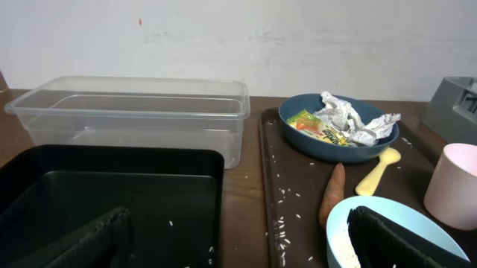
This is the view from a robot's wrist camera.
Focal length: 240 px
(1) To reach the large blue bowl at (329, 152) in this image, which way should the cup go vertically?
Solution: Up.
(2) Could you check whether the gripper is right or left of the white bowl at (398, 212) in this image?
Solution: Left.
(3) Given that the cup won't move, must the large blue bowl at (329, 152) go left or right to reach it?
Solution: Right.
